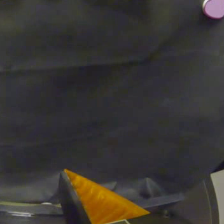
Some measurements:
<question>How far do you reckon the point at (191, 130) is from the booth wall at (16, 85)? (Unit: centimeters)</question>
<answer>About 65.4 cm</answer>
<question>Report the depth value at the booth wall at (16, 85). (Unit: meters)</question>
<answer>About 0.401 m</answer>
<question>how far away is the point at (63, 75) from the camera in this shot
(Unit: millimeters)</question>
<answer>About 421 mm</answer>
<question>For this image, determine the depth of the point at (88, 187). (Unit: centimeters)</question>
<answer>About 13.2 cm</answer>
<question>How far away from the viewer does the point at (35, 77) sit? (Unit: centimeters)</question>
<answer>About 40.2 cm</answer>
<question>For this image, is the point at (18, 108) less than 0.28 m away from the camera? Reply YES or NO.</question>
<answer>NO</answer>
